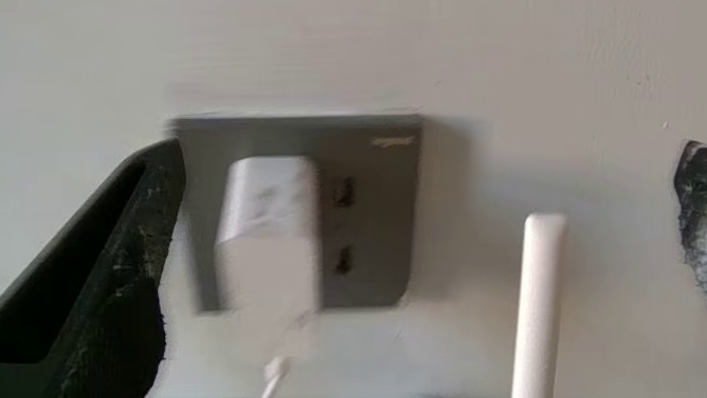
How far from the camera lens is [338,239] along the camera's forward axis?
1.032 ft

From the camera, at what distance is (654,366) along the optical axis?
375mm

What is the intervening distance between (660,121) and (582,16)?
0.064 m

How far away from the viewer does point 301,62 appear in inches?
11.10

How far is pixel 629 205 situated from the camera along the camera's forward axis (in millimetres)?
322

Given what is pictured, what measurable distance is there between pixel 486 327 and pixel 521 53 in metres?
0.150

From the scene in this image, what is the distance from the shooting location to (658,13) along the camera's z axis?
0.275 m

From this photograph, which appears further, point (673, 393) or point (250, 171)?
point (673, 393)

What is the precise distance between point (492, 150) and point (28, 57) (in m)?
0.197

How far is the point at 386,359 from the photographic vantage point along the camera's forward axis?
36.8cm

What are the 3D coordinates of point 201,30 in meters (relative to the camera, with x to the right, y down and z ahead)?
(-0.060, -0.067, 0.273)

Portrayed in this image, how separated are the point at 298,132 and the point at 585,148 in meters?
0.129

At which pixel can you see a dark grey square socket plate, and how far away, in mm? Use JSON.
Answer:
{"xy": [374, 213], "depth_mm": 310}

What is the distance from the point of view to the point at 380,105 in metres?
0.294

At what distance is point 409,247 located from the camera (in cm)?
32.1

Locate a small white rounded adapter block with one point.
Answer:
[265,239]

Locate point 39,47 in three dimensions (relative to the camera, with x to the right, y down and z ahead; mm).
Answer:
(-124, -60, 273)

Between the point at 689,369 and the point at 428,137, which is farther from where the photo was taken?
the point at 689,369
